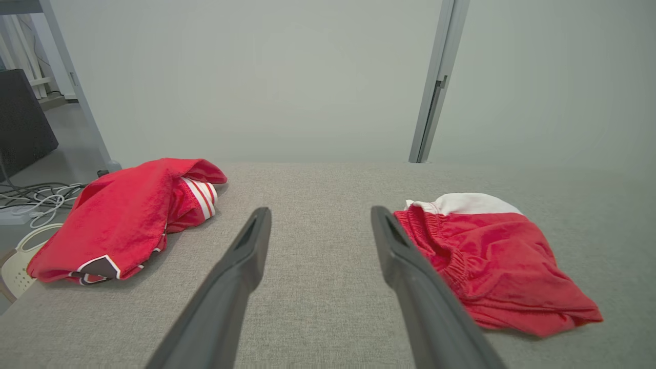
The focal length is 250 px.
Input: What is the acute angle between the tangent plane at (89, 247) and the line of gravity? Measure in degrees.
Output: 74 degrees
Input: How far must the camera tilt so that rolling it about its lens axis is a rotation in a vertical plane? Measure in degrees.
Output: 33 degrees
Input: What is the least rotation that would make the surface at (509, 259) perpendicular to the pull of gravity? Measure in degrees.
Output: 27 degrees
